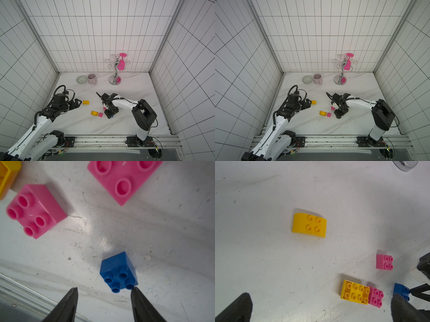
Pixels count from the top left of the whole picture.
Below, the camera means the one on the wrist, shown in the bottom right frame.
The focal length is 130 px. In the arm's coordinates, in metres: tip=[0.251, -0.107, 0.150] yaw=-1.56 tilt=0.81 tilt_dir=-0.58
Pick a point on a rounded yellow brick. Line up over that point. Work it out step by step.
Rounded yellow brick: pixel (309, 225)
Spot straight below the gripper: (280, 273)
Gap right in the picture ≈ 0.041 m
Gap up in the picture ≈ 0.073 m
Picture right, in the arm's axes = (cos(yaw), sin(yaw)) = (cos(-1.56), sin(-1.56)) = (0.011, -1.000)
Picture up, in the arm's axes = (-sin(yaw), cos(yaw)) = (1.000, 0.011)
Move = gap right × picture right + gap up × picture up = 0.041 × (0.011, -1.000) + 0.073 × (1.000, 0.011) = (0.073, -0.040) m
New position = tip + move = (0.251, -0.107) + (0.073, -0.040) = (0.324, -0.147) m
Distance to move = √(0.073² + (-0.040)²) = 0.083 m
Lined up already (within 0.02 m)? 0.083 ≥ 0.02, so no
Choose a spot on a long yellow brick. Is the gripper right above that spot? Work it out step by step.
Long yellow brick: pixel (355, 291)
Spot straight below the gripper: (280, 273)
Gap right in the picture ≈ 0.139 m
Gap up in the picture ≈ -0.040 m
Picture right, in the arm's axes = (cos(yaw), sin(yaw)) = (cos(-1.56), sin(-1.56)) = (0.011, -1.000)
Picture up, in the arm's axes = (-sin(yaw), cos(yaw)) = (1.000, 0.011)
Move = gap right × picture right + gap up × picture up = 0.139 × (0.011, -1.000) + (-0.040) × (1.000, 0.011) = (-0.038, -0.139) m
New position = tip + move = (0.251, -0.107) + (-0.038, -0.139) = (0.213, -0.246) m
Distance to move = √((-0.038)² + (-0.139)²) = 0.144 m
Lined up (within 0.02 m)? 0.144 ≥ 0.02, so no
